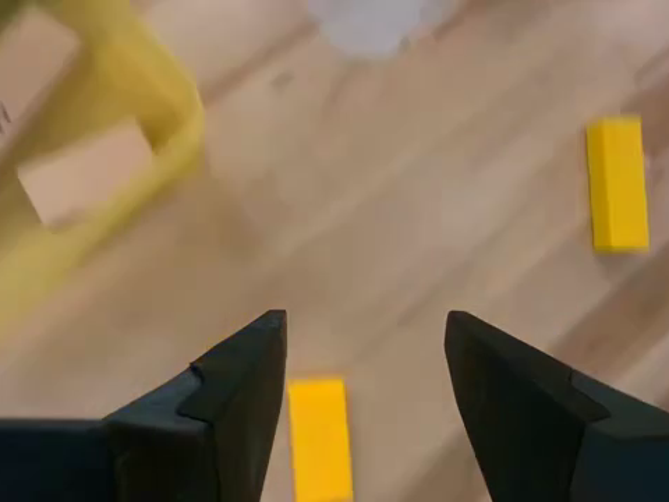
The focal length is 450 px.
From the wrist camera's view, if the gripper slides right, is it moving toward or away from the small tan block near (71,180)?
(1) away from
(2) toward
1
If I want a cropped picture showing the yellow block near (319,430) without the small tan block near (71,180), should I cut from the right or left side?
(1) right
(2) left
2
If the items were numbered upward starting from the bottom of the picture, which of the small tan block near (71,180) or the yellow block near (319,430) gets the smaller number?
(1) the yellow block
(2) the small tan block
1
